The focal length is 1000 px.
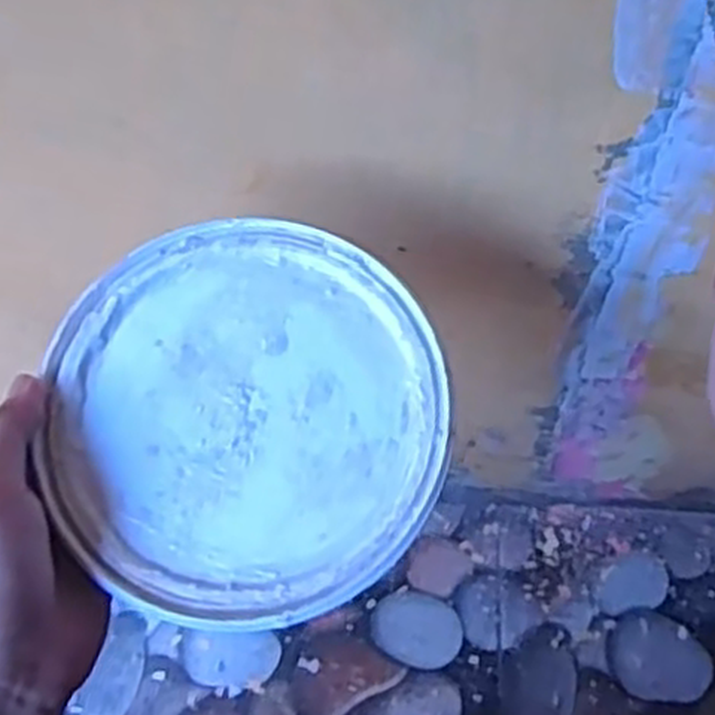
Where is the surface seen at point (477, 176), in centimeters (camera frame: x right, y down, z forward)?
(6.5, -9.8, 53.6)

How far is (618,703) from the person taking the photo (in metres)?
0.923

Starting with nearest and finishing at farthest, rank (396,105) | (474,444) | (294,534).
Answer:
(294,534)
(396,105)
(474,444)

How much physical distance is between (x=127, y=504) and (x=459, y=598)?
59.1cm

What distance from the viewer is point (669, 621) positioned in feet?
3.101

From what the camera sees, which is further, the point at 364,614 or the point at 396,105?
the point at 364,614

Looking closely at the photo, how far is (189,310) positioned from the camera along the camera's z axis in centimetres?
46.4

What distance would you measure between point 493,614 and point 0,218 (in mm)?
592

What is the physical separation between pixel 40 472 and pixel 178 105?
18.9cm

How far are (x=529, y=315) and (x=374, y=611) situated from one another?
428 mm

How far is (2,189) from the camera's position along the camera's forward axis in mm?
590

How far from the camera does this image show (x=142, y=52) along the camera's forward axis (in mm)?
460

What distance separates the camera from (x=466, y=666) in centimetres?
94.4

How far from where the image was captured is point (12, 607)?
1.291 ft

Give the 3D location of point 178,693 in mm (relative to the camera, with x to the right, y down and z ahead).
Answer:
(-169, 317, 958)

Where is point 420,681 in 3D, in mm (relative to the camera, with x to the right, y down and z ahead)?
(60, 304, 940)

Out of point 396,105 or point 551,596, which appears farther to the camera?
point 551,596

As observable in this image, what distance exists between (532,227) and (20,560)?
32.4 centimetres

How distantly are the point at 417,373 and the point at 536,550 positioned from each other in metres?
0.586

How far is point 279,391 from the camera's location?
0.451 m

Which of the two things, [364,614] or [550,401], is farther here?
[364,614]

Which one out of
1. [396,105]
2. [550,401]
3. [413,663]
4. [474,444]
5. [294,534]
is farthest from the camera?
[413,663]

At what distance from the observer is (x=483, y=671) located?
941mm
